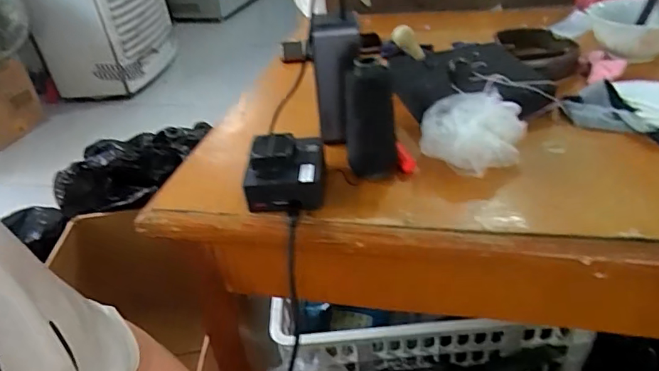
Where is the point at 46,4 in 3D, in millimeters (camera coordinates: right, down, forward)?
(-1175, -748, 2024)

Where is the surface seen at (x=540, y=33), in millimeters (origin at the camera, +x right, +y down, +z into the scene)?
(303, -219, 702)

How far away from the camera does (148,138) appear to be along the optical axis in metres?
1.56

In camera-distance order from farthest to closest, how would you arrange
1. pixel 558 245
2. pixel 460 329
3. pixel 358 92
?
pixel 460 329
pixel 358 92
pixel 558 245

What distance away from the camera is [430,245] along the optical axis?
0.41 m

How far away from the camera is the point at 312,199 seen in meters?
0.44

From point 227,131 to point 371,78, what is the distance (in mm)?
215

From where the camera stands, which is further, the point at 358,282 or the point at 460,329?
the point at 460,329

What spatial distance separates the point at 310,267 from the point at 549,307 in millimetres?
217

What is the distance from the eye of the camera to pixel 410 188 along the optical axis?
459mm

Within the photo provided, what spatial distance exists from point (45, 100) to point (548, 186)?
7.303 feet

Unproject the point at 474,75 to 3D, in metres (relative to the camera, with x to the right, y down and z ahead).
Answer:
(0.163, -0.124, 0.551)

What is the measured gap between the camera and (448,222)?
41.7cm

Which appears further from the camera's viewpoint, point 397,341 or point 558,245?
point 397,341

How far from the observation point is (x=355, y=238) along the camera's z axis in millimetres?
422

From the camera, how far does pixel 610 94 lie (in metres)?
0.54

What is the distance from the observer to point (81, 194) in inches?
40.82

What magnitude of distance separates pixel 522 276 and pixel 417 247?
3.56 inches

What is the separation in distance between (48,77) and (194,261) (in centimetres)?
162.3

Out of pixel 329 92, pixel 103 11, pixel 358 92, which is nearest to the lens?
pixel 358 92

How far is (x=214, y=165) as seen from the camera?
1.770ft

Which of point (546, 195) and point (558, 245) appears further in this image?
point (546, 195)

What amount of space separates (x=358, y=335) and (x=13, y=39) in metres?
1.73
